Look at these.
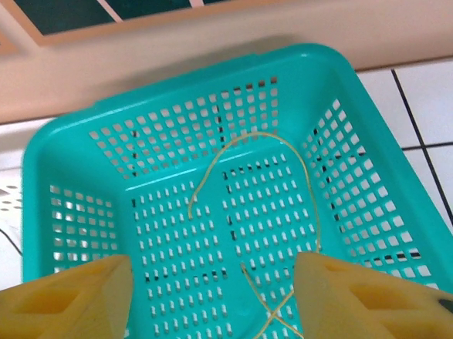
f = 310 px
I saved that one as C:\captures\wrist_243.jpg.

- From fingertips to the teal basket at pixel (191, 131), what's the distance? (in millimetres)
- 197 mm from the fingertips.
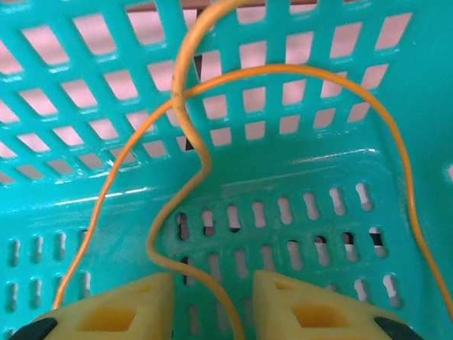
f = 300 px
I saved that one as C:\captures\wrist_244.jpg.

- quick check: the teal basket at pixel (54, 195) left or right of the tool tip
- Hmm, left.
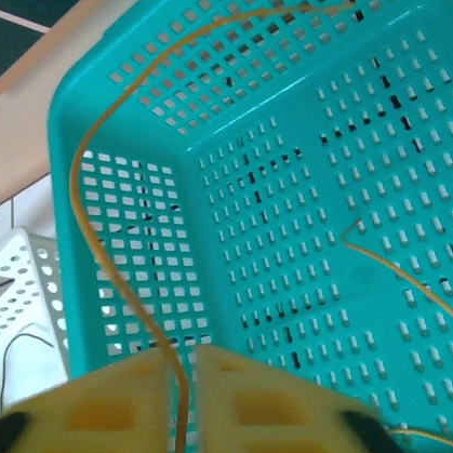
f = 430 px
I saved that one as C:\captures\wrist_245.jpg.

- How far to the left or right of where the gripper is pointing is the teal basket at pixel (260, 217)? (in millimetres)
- Estimate: 55 mm to the right.
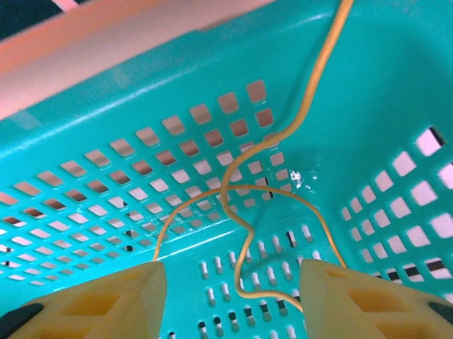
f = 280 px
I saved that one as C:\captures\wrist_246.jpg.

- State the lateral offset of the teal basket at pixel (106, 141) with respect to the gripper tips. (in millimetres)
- Maybe 44 mm to the left.
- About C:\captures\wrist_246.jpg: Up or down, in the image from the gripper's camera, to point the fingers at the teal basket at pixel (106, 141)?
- That's a move up.
